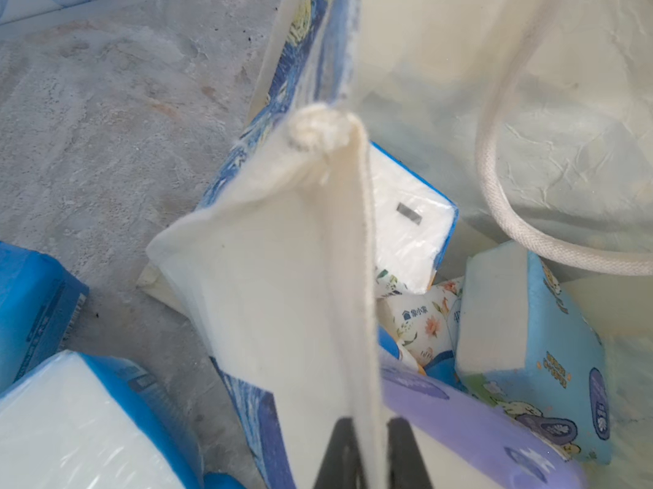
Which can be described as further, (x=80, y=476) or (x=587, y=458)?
(x=587, y=458)

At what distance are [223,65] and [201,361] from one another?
25.0 centimetres

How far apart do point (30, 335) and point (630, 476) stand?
14.58 inches

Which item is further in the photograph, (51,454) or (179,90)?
(179,90)

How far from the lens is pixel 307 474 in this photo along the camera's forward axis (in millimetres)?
124

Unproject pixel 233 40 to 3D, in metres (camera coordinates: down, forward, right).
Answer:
(-0.190, 0.404, -0.090)

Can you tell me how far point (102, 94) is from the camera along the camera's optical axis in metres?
0.359

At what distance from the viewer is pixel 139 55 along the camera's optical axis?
14.78 inches

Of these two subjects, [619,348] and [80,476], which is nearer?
[80,476]

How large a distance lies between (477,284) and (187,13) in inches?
13.98

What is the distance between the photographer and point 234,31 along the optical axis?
407 millimetres

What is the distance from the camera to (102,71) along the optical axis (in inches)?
14.29

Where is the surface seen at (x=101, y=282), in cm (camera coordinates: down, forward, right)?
(2.4, 32.6, -16.0)

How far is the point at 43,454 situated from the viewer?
187 mm

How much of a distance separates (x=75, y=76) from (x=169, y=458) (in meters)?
0.302

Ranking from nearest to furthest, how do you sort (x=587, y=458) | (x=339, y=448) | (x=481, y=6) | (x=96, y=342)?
1. (x=339, y=448)
2. (x=481, y=6)
3. (x=587, y=458)
4. (x=96, y=342)

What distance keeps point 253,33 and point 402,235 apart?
279 mm

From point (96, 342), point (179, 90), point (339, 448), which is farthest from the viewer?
point (179, 90)

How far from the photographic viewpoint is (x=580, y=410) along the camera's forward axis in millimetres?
266

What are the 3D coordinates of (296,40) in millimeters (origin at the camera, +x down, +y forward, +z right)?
(-74, 156, -11)

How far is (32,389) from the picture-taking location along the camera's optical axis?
19.1 cm

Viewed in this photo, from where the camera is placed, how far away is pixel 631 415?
272 mm

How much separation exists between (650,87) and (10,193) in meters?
0.409
